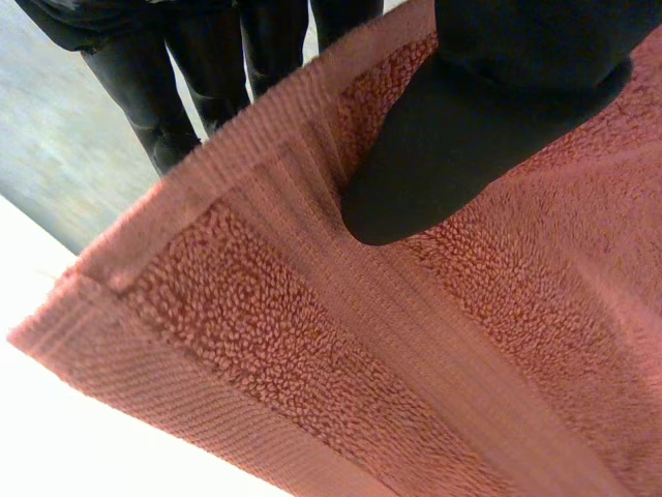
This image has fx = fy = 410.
depth of the spot at pixel (23, 93) (inches):
25.2
the spot at pixel (7, 298) distance from lens (inches):
23.4
viewer distance to the spot at pixel (30, 158) (inches):
26.1
camera-to-spot at pixel (30, 60) distance (inches):
24.8
real distance the spot at pixel (30, 60) to the spot at pixel (23, 93) (inches):
2.1
the spot at pixel (82, 120) depth estimate (inches):
26.3
